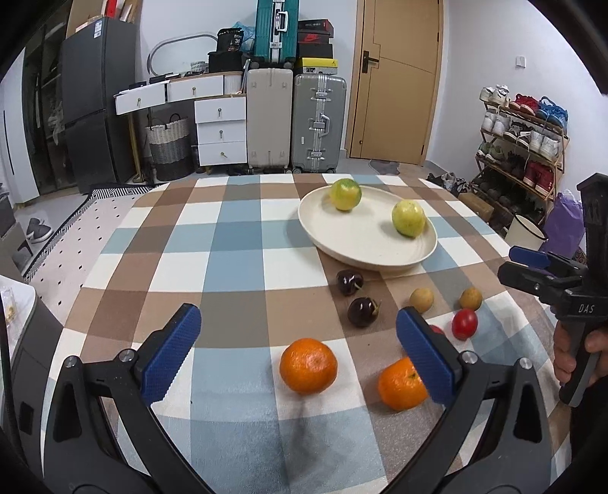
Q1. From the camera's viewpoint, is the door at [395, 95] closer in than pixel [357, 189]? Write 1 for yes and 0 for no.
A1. 0

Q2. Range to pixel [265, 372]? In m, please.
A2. About 0.198m.

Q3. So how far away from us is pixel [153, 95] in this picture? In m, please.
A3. Pixel [153, 95] sits about 1.329m away.

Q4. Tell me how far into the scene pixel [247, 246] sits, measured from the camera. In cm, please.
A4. Roughly 35.3cm.

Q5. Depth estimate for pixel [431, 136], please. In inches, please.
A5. The depth is 100.8in.

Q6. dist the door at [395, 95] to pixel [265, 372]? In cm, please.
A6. Just about 293.5cm.

